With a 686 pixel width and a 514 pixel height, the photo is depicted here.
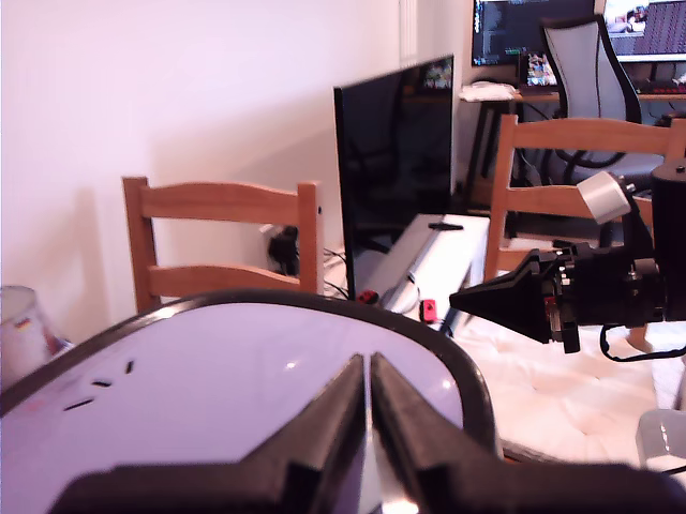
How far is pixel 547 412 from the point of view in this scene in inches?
31.56

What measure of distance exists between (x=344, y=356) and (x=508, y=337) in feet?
2.81

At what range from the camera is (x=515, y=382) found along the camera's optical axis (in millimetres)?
879

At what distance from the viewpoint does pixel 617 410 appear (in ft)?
2.61

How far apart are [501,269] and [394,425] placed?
1.04 m

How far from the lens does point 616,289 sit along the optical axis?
357 mm

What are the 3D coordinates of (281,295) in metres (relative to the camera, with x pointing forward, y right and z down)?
(0.298, -0.041, 0.025)

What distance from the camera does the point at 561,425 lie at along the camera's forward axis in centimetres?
77.1

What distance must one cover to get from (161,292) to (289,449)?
769 millimetres

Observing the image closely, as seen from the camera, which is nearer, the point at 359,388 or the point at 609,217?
the point at 359,388

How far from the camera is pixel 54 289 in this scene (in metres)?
0.76

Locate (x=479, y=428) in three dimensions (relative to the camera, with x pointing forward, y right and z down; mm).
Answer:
(184, 50, 66)

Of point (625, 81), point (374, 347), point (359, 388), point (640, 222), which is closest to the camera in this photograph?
point (359, 388)

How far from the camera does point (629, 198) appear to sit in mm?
323

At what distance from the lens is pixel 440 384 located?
210 mm

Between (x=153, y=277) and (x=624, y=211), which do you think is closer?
(x=624, y=211)

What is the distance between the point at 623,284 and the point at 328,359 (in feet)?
0.79

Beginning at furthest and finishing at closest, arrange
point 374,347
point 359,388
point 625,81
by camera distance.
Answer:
1. point 625,81
2. point 374,347
3. point 359,388

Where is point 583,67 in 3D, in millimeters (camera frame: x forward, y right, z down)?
(1496, 725, -575)

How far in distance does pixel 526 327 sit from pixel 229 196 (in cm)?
51.7

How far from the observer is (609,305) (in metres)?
0.36

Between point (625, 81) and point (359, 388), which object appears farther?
point (625, 81)

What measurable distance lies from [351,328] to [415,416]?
166mm
